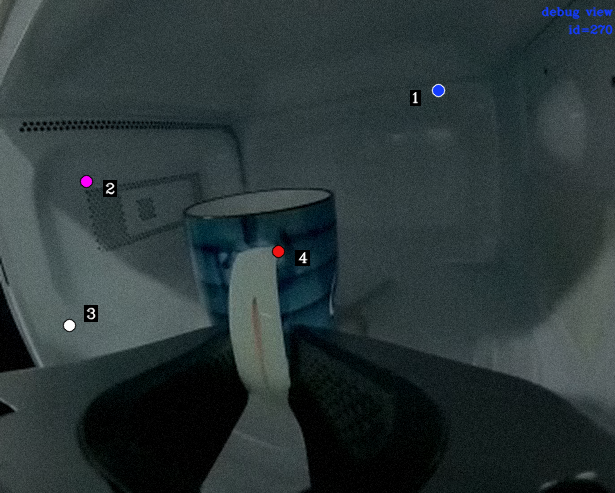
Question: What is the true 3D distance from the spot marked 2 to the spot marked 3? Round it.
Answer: About 11 centimeters

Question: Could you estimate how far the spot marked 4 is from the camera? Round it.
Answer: About 11 centimeters

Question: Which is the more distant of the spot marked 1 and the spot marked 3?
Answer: The spot marked 1

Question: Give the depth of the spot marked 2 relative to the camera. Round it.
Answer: About 16 centimeters

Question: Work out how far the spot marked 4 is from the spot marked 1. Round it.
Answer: About 22 centimeters

